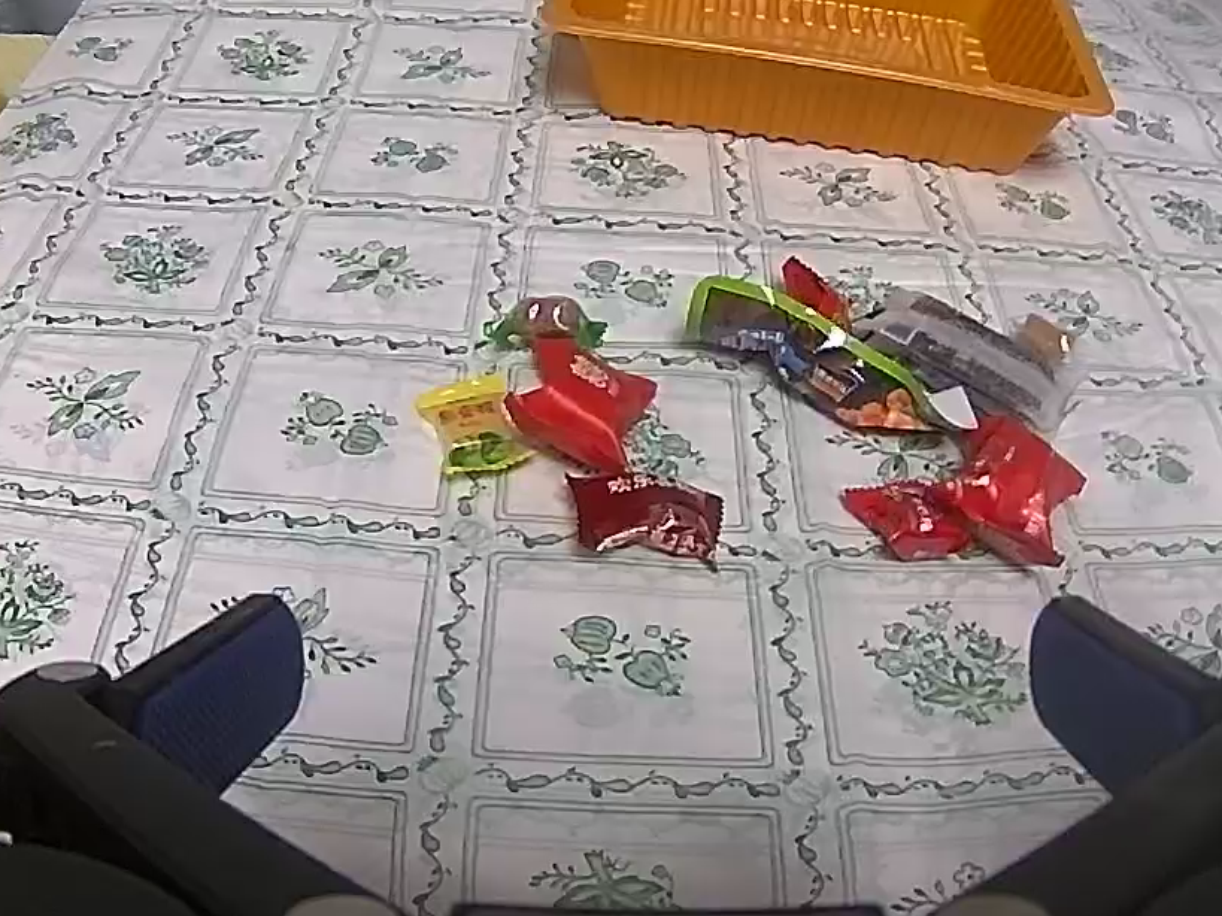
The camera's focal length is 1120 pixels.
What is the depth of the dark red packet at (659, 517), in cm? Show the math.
Real size ≈ 4.7 cm
Opposite edges: (574, 507), (719, 525)
Size in pixels = √((719 - 574)² + (525 - 507)²) = 146 px
Distance from the camera = focal length × real size / size in pixels = 1120 × 4.7 / 146 = 36.1 cm
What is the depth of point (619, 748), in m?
0.30
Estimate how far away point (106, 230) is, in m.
0.45
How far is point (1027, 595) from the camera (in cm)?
35.5
